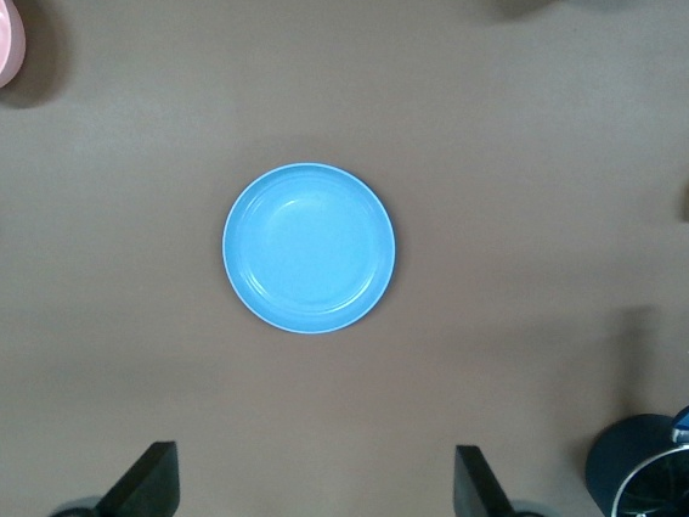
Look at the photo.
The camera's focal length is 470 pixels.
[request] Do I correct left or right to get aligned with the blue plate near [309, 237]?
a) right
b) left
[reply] b
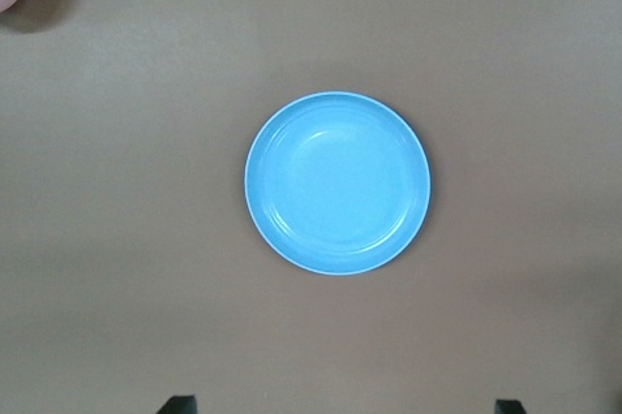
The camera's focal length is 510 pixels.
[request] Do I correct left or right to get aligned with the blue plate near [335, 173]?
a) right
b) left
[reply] b
